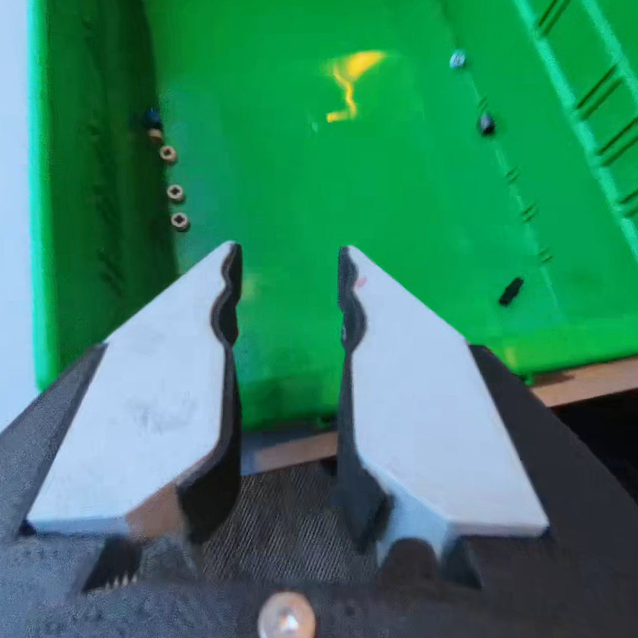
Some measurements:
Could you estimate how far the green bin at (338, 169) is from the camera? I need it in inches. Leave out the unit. 9.5
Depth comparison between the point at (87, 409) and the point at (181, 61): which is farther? point at (181, 61)
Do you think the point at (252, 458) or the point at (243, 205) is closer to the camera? point at (252, 458)
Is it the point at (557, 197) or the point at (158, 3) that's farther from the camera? point at (158, 3)
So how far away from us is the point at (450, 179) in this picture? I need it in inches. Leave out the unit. 9.7
